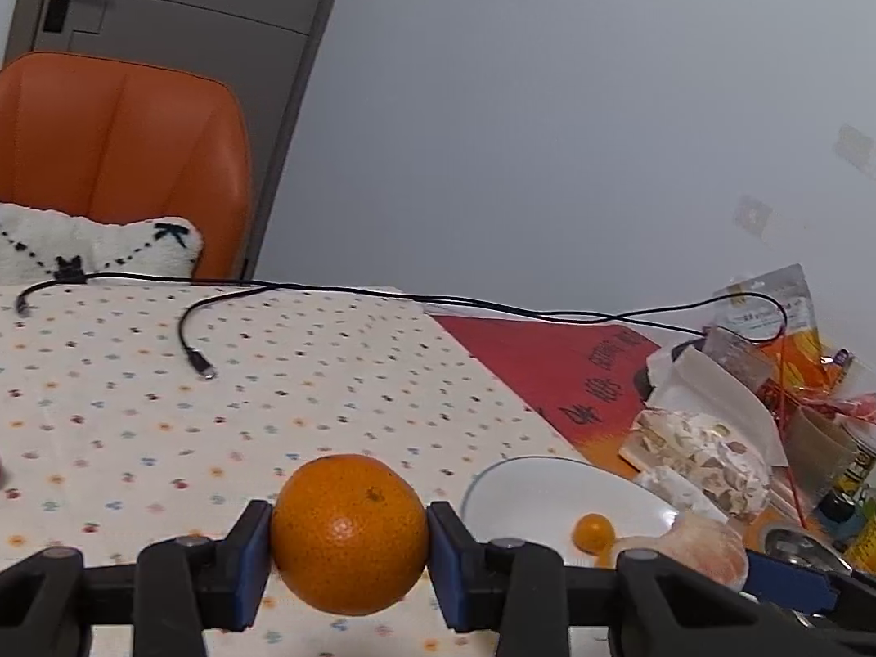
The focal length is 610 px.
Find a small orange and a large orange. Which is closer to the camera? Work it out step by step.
Small orange: pixel (592, 535), depth ≈ 34.7 cm
Large orange: pixel (347, 520), depth ≈ 12.9 cm
Compare the depths: 12.9 < 34.7
Closer: large orange
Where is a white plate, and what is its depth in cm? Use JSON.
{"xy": [532, 498], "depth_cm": 35.9}
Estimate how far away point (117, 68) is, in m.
0.803
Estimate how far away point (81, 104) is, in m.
0.770
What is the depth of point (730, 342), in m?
0.512
